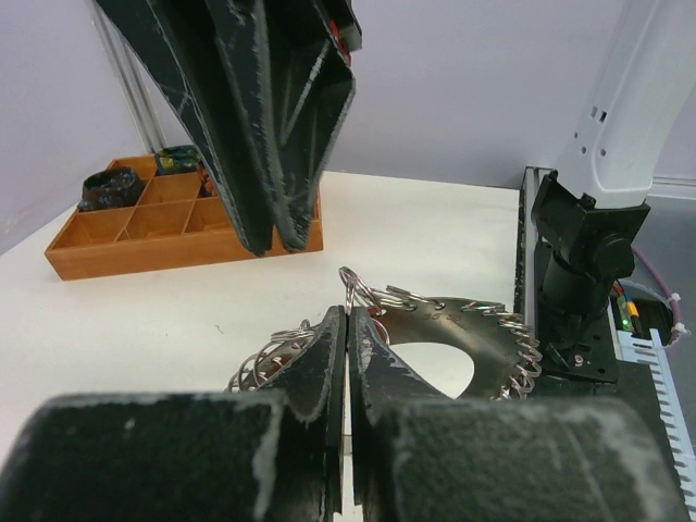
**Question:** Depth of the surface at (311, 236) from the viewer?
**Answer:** Its depth is about 55.0 cm.

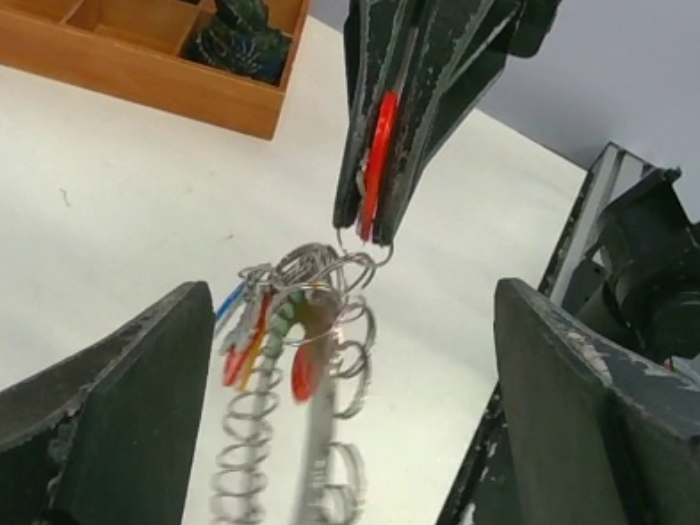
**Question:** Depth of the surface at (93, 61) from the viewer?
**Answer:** Its depth is about 52.1 cm.

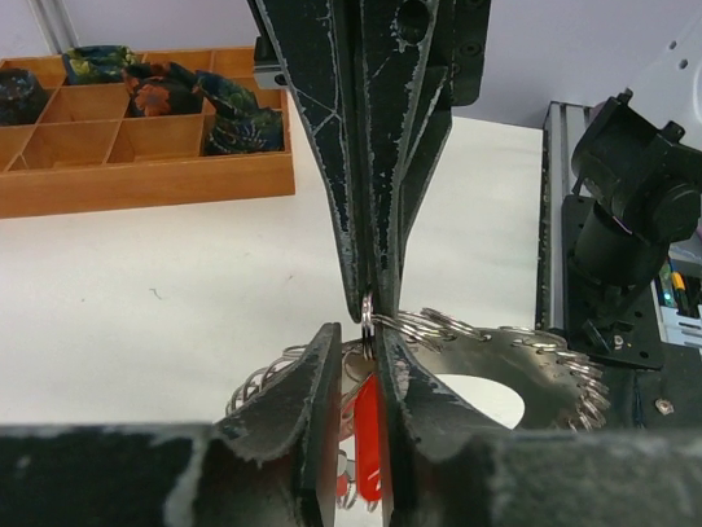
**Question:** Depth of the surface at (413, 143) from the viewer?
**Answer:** Its depth is about 14.4 cm.

